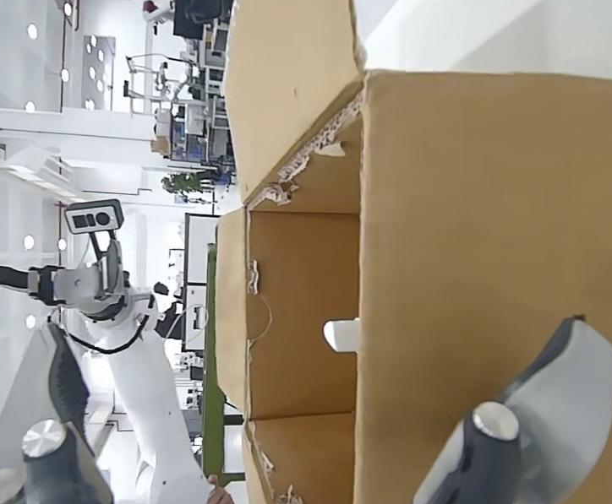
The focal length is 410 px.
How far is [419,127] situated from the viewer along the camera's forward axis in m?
0.121

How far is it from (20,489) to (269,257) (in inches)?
14.20

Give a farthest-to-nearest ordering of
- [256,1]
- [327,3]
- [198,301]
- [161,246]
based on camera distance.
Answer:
[161,246]
[198,301]
[256,1]
[327,3]

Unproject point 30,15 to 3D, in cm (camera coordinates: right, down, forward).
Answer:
(-398.2, -342.8, 574.2)

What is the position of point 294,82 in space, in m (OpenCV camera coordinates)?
(-0.006, -0.074, 0.183)

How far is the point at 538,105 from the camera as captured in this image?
0.406 feet

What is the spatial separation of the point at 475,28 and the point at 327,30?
0.243 m

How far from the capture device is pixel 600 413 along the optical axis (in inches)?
3.05

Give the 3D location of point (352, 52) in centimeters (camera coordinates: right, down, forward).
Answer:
(1.3, -5.9, 12.6)

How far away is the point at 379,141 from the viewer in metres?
0.122

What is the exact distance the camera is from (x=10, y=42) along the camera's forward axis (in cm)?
543.2

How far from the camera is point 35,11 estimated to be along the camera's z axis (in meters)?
5.793

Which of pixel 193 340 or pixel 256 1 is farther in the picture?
pixel 193 340

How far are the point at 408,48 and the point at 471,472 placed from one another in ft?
1.458

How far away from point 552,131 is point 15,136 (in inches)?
252.14

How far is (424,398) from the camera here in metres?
0.116

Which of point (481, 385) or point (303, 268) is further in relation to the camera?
point (303, 268)

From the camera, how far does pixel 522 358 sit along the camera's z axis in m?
0.119

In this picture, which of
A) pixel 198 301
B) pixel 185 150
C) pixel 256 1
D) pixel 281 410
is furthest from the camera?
pixel 185 150

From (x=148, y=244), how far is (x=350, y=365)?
656.2 cm

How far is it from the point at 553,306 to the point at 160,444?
0.656m

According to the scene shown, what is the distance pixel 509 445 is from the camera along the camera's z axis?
7.2 cm

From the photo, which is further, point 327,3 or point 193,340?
point 193,340
